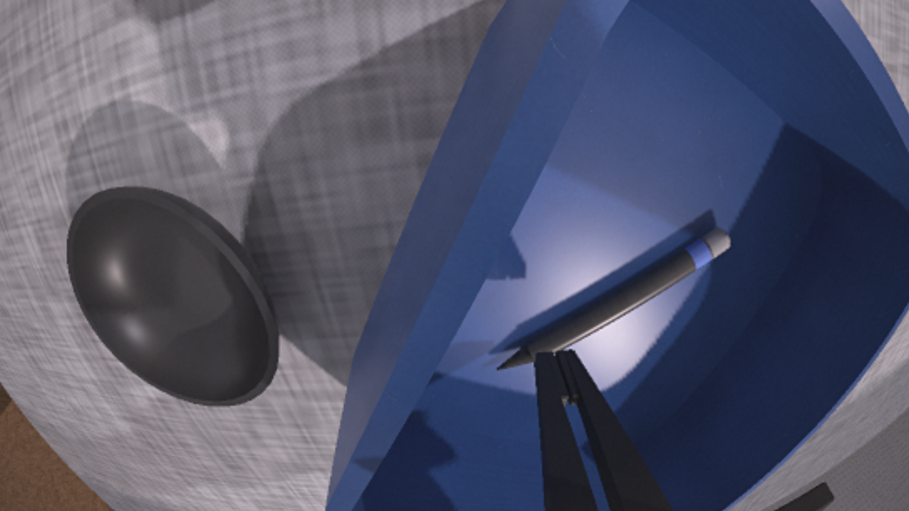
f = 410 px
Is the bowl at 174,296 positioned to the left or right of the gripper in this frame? Left
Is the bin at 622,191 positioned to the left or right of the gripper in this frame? Right
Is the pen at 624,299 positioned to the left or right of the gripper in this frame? Right
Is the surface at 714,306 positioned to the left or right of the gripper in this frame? Right
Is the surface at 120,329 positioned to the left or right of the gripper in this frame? Left
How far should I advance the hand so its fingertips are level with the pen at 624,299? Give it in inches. 0.5 inches
